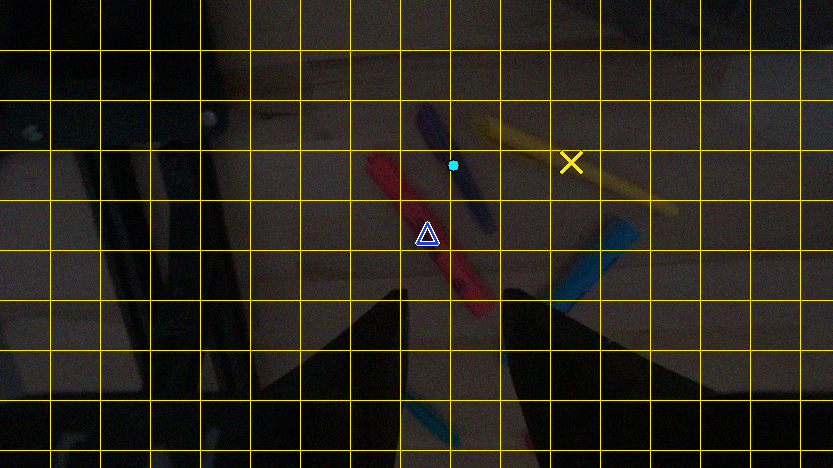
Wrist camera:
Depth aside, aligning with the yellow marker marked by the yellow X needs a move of 3in right and 0in up.
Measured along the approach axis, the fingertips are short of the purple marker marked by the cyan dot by 6in.
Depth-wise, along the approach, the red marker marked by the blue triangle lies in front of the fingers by 6in.
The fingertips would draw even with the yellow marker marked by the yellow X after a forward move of 6in.
